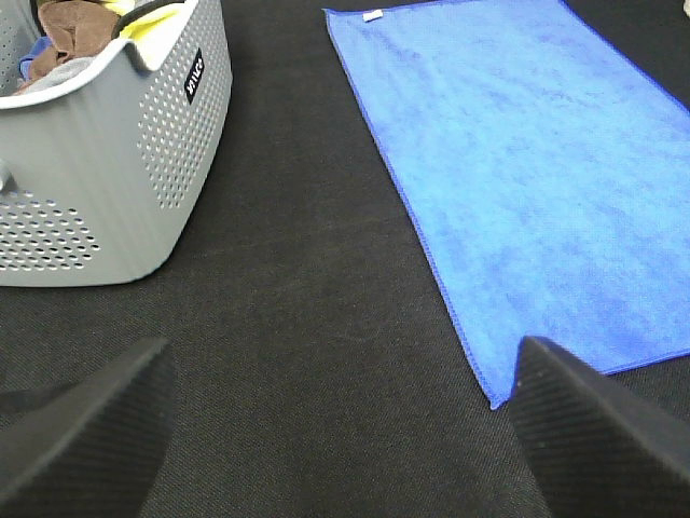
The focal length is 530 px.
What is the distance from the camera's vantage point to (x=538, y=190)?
0.503 meters

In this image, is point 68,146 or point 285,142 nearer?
point 68,146

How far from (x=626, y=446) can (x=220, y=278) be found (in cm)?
39.2

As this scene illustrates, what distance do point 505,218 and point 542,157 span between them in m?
0.097

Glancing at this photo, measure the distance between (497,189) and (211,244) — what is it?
0.269 metres

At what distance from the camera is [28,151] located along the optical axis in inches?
12.93

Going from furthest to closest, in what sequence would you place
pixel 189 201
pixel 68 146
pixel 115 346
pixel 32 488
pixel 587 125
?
1. pixel 587 125
2. pixel 189 201
3. pixel 115 346
4. pixel 68 146
5. pixel 32 488

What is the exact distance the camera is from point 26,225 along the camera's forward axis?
378 mm

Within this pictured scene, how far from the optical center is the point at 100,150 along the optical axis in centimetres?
34.5

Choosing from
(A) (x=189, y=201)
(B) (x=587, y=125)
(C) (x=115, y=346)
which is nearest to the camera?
(C) (x=115, y=346)

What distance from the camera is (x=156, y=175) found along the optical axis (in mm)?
410

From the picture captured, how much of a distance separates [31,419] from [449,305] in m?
0.365

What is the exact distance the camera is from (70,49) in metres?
0.546

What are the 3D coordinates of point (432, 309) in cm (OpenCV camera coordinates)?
(7.1, 5.8, 42.0)

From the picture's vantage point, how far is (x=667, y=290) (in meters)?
0.428

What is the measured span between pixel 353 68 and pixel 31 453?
0.615 meters

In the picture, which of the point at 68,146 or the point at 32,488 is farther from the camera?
the point at 68,146

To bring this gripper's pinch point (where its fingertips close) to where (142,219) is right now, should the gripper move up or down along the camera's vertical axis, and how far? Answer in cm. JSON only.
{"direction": "up", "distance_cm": 4.4}

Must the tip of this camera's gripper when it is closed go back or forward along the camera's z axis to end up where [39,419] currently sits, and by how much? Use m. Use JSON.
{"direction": "back", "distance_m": 0.038}

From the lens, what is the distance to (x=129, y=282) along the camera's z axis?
442 mm

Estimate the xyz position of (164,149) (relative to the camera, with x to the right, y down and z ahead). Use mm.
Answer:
(-140, -67, 417)

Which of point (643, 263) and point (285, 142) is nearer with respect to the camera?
point (643, 263)

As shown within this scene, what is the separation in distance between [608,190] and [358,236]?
0.241 metres

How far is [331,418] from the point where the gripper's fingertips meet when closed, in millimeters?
262

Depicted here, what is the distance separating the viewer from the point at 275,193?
0.508 metres

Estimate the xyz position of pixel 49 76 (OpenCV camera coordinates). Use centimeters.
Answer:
(-28.0, -15.1, 51.1)

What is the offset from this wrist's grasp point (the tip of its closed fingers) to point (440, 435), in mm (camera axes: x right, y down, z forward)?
(65, 101, 236)
